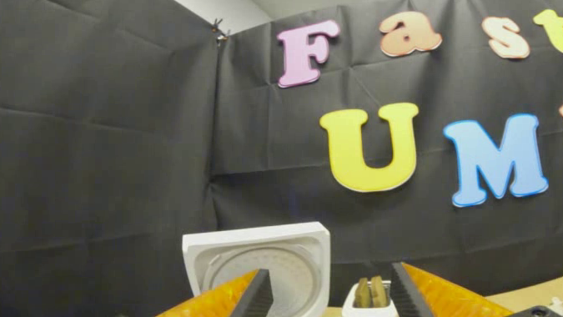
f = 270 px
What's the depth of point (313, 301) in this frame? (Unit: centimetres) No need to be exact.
50 cm
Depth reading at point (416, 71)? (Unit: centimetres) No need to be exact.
87 cm
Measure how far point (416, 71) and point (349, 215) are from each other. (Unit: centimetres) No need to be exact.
66 cm
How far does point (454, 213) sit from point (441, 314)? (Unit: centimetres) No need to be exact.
82 cm
